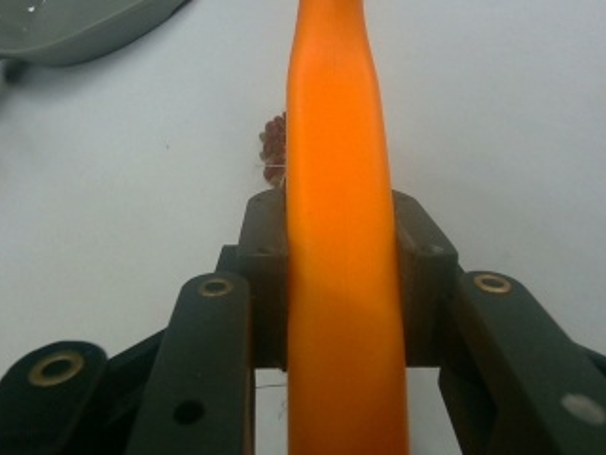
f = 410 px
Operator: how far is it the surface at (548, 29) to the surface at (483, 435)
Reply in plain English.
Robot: The real-world distance between the surface at (548, 29) and the surface at (483, 435) is approximately 231 millimeters.
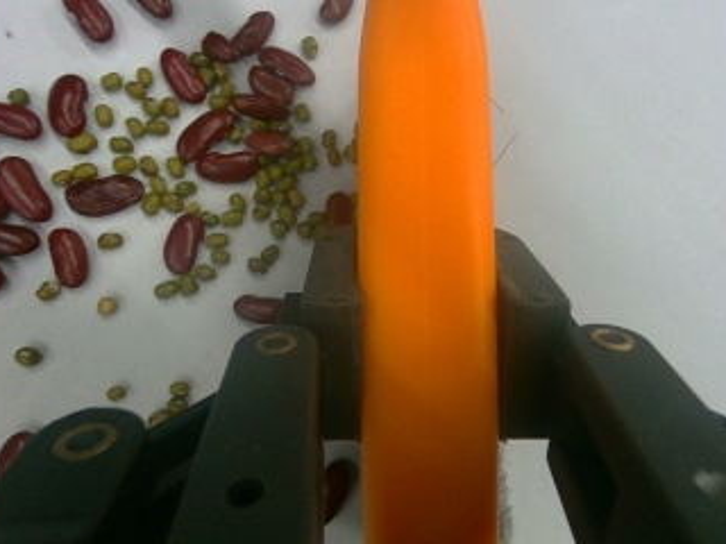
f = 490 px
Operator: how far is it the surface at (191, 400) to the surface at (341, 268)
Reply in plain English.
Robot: The real-world distance between the surface at (191, 400) and the surface at (341, 268) is approximately 69 millimeters.
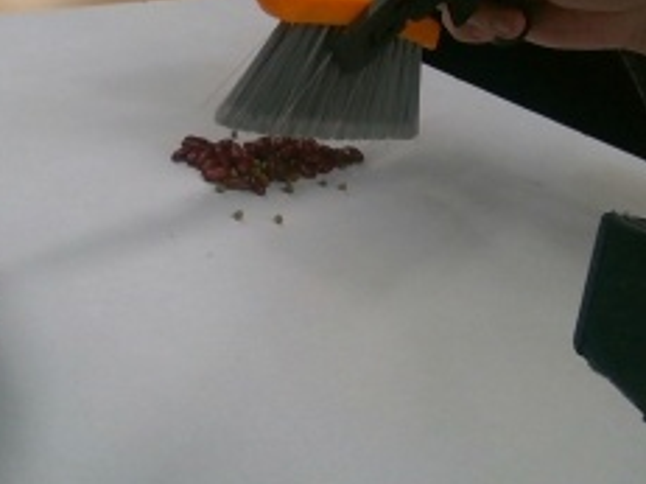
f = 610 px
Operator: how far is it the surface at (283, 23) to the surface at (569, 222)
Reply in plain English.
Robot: The real-world distance between the surface at (283, 23) and the surface at (569, 222) is approximately 238 millimeters.
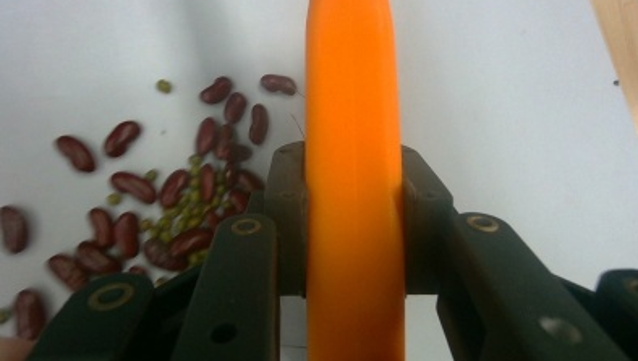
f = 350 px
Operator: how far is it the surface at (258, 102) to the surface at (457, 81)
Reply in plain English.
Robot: The real-world distance between the surface at (258, 102) and the surface at (457, 81) is approximately 111 millimeters.
